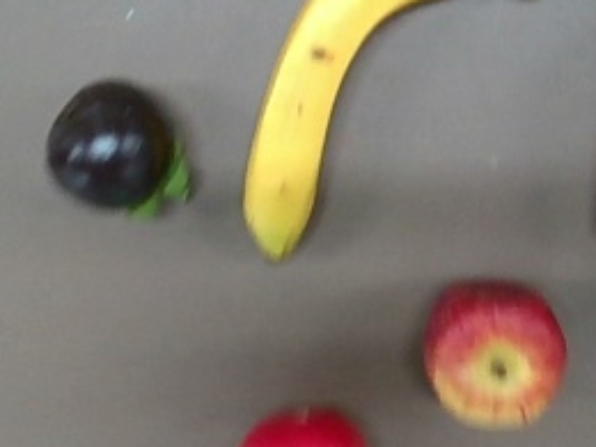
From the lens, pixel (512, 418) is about 414 mm away.
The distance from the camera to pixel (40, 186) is 468 mm.
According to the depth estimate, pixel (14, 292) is 484 mm from the camera.
